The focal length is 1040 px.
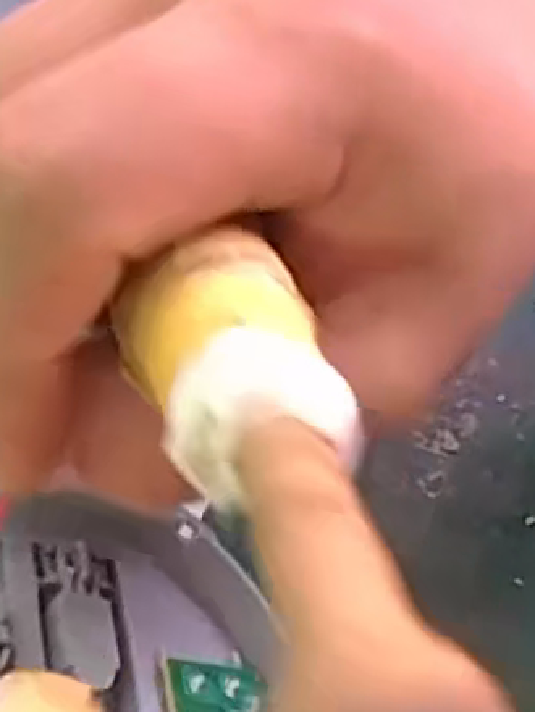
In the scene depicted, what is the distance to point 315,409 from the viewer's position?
9.8cm

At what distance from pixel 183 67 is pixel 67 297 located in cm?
2.9

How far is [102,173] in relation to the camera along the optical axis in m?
0.112

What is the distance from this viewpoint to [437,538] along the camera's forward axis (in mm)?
265

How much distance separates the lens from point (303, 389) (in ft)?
0.325

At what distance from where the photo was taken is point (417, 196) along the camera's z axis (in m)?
0.141

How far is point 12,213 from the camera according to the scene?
0.365ft

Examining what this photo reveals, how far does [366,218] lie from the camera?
0.141m

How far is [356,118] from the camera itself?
0.418 ft

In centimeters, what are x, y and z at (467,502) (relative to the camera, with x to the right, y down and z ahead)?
(5.2, 3.8, 27.1)

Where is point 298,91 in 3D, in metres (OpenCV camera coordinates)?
(0.004, -0.031, 0.121)

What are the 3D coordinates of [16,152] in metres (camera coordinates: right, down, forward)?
(-0.026, -0.021, 0.111)

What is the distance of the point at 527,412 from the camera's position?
0.285m
